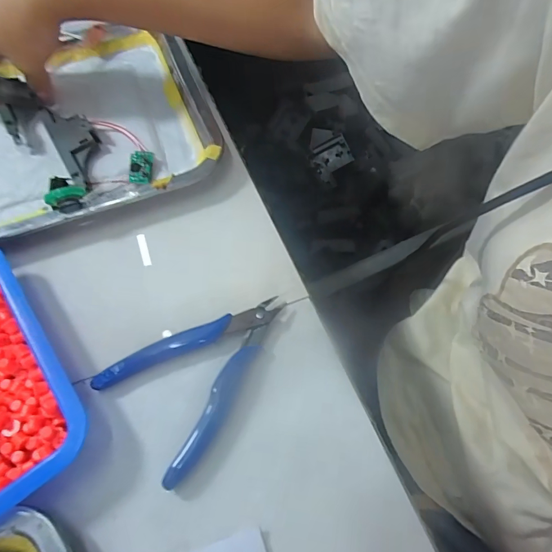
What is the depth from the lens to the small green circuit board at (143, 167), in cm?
32.3
